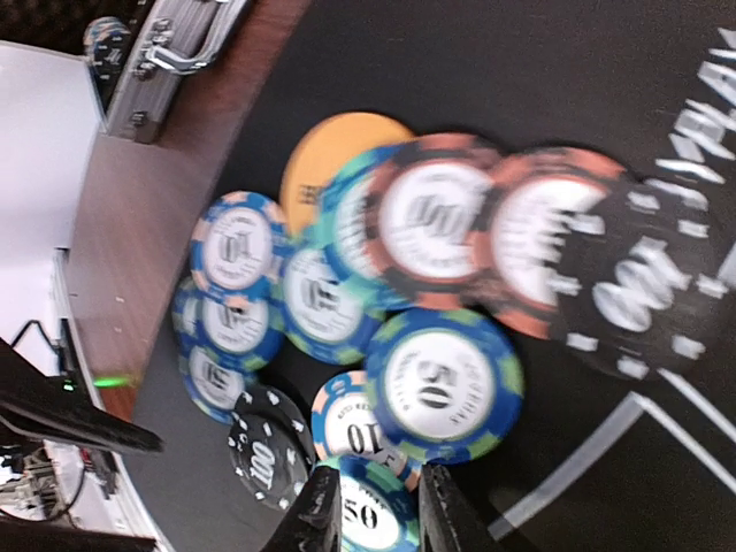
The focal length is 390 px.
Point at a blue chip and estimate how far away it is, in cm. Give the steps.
Location: (338, 235)
Edge pixels: (353, 159), (364, 303)
Size in the image = sqrt((364 - 353)**2 + (303 - 159)**2) = 144 px
True size ~ 3.7 cm
Distance = focal length * true size / size in the image = 390 * 3.7 / 144 = 10.0 cm
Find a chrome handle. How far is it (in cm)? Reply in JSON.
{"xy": [165, 58], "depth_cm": 15.5}
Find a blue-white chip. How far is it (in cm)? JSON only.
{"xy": [445, 376], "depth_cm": 8.6}
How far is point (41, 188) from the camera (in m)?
0.32
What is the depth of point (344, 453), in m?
0.10
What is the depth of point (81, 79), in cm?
28.0
